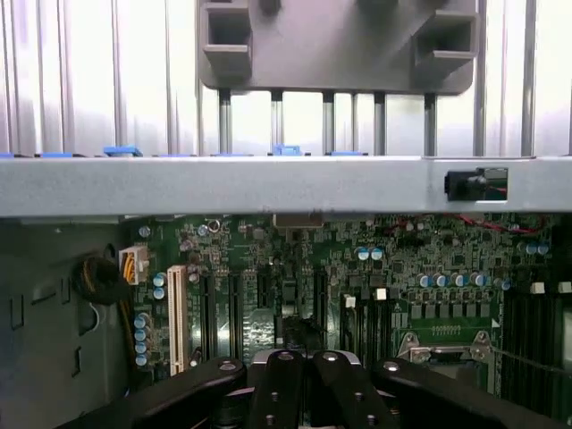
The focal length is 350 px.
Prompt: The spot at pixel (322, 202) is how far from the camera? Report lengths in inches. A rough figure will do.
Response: 4 inches.

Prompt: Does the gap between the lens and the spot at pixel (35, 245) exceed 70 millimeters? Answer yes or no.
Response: Yes.

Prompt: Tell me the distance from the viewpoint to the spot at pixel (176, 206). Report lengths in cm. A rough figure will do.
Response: 10 centimeters.

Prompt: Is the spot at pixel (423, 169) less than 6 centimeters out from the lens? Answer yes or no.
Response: No.

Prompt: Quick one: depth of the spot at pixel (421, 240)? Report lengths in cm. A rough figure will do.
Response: 25 centimeters.

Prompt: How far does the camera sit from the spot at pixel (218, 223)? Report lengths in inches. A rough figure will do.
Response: 10 inches.

